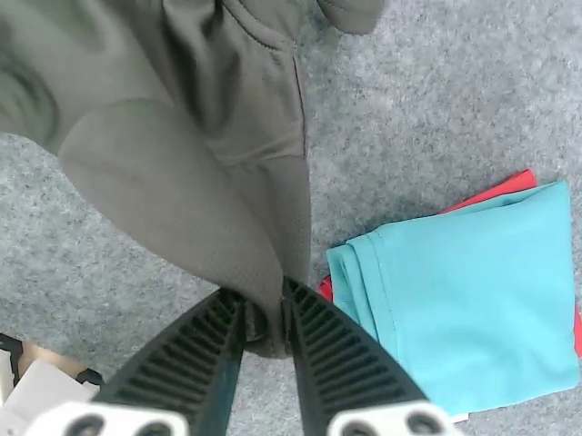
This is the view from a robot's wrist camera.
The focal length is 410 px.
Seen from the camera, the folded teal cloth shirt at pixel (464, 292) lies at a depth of twenty-seven centimetres.
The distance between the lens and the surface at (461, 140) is twenty-eight centimetres.
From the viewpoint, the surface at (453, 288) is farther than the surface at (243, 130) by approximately four centimetres.
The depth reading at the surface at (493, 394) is twenty-eight centimetres.
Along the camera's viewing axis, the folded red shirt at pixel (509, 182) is twenty-nine centimetres out.
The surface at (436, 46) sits twenty-six centimetres from the camera.
